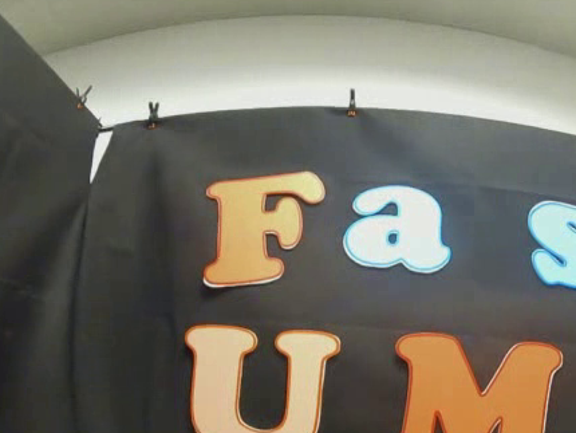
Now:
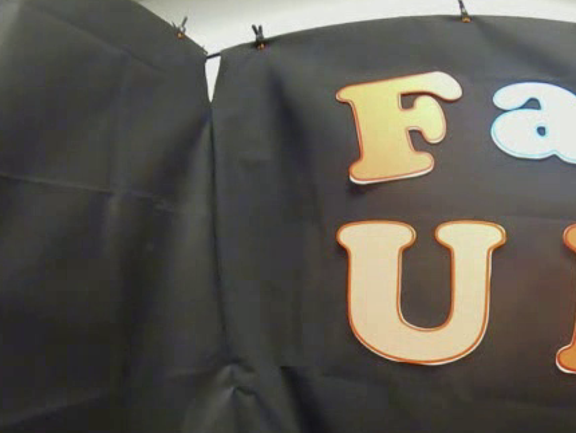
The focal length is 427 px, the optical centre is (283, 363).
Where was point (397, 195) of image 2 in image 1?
[245, 300]
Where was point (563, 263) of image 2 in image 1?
[393, 371]
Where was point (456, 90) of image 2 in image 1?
[319, 192]
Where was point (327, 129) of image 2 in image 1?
[193, 224]
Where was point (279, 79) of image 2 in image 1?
[160, 164]
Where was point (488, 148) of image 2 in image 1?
[337, 255]
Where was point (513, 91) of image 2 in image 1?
[375, 195]
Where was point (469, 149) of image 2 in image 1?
[319, 256]
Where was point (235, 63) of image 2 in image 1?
[123, 141]
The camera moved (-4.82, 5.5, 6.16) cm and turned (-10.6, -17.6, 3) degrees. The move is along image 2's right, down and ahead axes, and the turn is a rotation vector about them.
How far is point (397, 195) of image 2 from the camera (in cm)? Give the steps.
Match in image 1: (245, 300)
Lens distortion: too large to triangulate
Depth ≈ 74.2 cm
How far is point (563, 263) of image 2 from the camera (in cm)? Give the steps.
Match in image 1: (393, 371)
Lens distortion: too large to triangulate
Depth ≈ 61.6 cm
